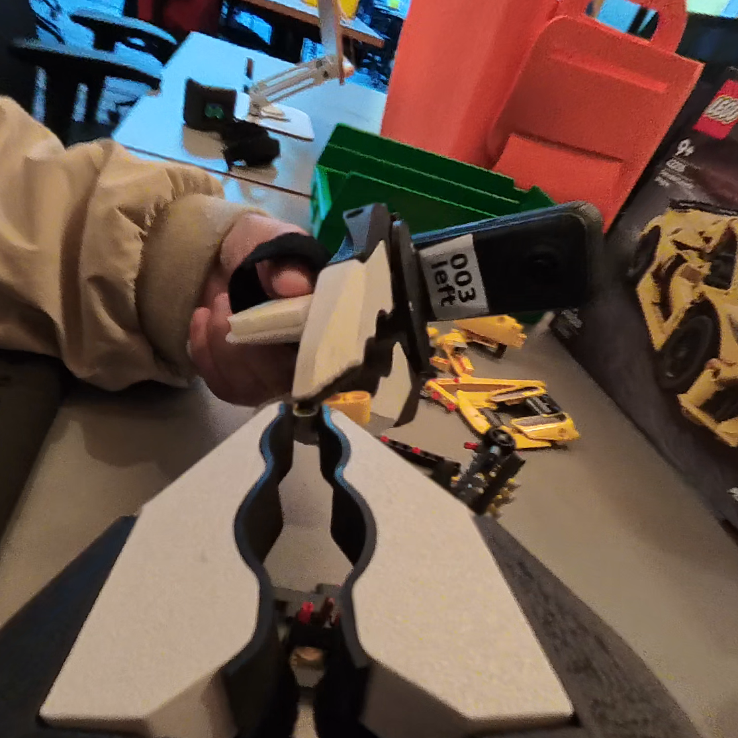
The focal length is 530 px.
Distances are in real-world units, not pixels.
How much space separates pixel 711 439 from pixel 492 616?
483mm

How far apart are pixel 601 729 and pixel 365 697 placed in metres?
0.03

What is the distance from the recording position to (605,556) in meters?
0.36

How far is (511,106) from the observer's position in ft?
2.46

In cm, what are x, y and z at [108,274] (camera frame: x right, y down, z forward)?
(-14.6, -4.9, 29.7)

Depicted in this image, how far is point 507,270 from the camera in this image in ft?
0.90

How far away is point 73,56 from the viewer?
0.96 meters

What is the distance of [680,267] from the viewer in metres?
0.54

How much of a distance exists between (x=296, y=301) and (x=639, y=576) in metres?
0.31

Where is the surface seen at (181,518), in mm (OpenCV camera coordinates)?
(-33, 27, 88)

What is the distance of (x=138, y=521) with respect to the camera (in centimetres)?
8.7

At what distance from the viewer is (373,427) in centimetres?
19.7

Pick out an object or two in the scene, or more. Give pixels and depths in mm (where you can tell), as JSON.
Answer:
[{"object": "beige sleeve", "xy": [21, 246], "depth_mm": 289}, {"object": "yellow half-built assembly", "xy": [502, 414]}, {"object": "green bin", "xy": [400, 184]}, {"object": "orange bag", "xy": [537, 75], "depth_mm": 735}]

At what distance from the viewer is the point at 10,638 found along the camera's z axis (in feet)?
0.20
